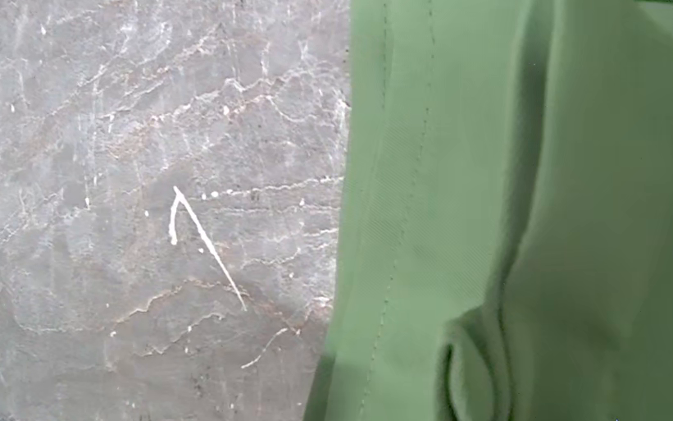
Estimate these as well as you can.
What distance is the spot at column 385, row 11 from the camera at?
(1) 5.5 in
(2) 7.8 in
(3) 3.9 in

2

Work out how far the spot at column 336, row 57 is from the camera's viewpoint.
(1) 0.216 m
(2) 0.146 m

1

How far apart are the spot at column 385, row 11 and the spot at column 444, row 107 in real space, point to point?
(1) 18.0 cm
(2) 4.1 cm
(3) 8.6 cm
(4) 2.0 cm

2

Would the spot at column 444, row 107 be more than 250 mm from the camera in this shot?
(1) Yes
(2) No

2

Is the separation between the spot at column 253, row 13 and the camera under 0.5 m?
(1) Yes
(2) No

1

